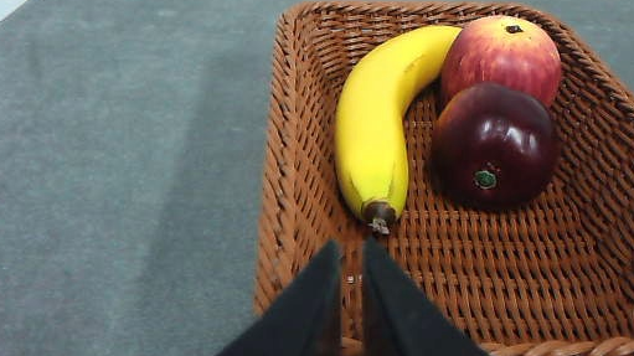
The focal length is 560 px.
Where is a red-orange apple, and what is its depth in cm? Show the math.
Location: (503, 55)
Opposite edges: (446, 57), (561, 62)
Apparent size = sqrt((561 - 446)^2 + (62 - 57)^2) = 115 px
Physical size ≈ 6.7 cm
Distance from the camera = focal length * physical size / apparent size = 560 * 6.7 / 115 = 32.6 cm
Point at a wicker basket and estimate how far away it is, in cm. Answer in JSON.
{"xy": [305, 195], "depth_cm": 24.3}
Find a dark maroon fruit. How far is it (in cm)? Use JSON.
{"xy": [495, 143], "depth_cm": 27.2}
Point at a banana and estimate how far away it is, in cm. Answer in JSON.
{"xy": [374, 122], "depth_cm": 29.3}
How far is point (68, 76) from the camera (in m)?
0.416
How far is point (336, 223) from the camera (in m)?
0.272
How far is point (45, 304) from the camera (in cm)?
24.7
